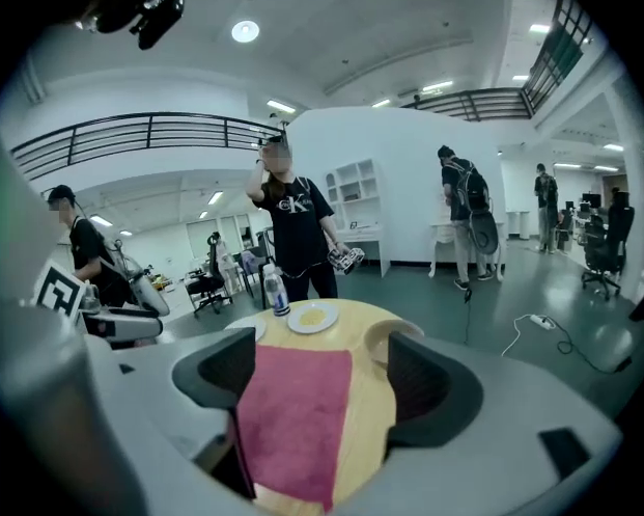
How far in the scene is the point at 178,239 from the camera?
158.29 inches

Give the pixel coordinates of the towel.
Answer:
[294,418]

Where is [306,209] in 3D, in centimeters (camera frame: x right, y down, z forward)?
(-9.7, -30.2, 93.6)

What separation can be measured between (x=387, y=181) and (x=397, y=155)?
0.457 meters

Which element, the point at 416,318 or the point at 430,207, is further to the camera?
the point at 430,207

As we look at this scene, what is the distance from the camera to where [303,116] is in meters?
2.764

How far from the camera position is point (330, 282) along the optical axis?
1131mm

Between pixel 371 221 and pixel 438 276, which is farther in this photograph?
pixel 371 221

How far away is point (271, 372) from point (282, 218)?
0.794 metres

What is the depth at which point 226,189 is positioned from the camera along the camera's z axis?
11.478ft

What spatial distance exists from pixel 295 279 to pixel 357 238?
176.3 centimetres

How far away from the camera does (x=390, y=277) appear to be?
230.7 centimetres

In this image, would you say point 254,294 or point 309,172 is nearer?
point 254,294

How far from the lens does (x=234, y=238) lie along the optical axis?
4.997m

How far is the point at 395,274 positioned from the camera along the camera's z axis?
2380mm

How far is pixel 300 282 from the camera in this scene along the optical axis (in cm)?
100.8

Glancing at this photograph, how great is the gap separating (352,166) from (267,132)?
2515mm

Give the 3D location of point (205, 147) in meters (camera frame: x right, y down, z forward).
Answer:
(-2.088, -1.963, 2.044)
